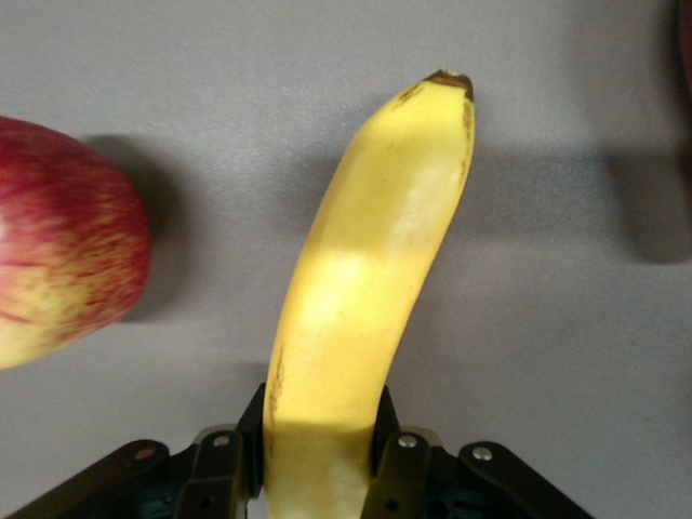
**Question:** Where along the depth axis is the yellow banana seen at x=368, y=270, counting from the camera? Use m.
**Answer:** Around 0.115 m.

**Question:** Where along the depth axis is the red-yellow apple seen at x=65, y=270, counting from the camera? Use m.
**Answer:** Around 0.105 m.

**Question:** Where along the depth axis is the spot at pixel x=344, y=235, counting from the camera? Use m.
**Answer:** Around 0.116 m.

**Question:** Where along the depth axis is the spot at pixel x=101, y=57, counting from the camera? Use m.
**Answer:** Around 0.148 m.

